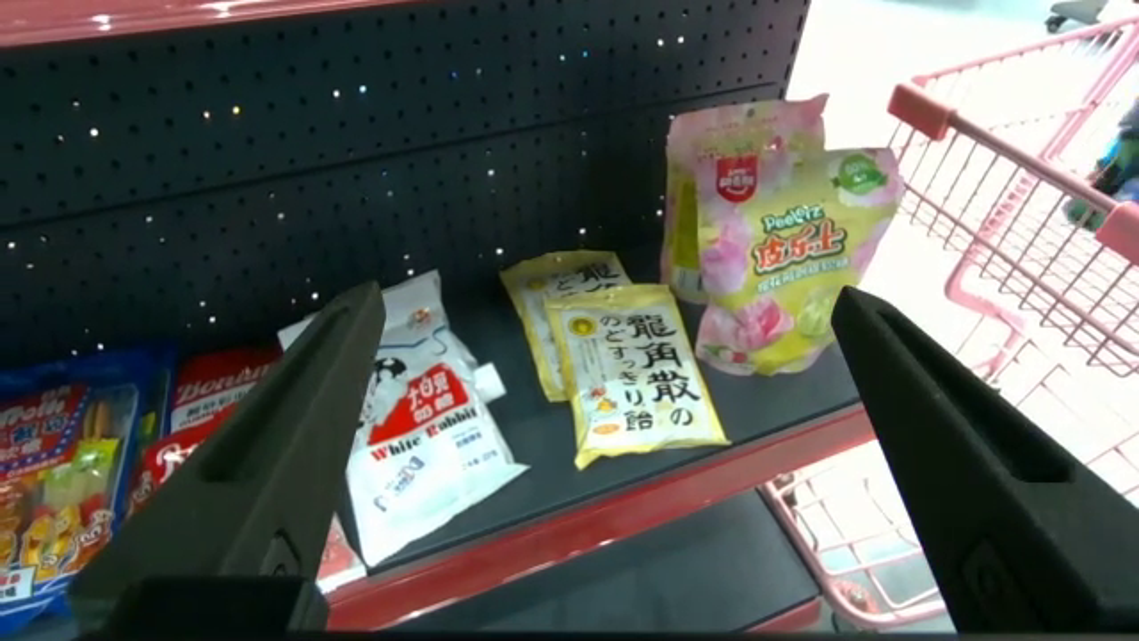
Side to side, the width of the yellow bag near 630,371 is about 122 millimeters.
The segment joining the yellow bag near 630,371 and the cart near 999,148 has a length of 343 millimeters.
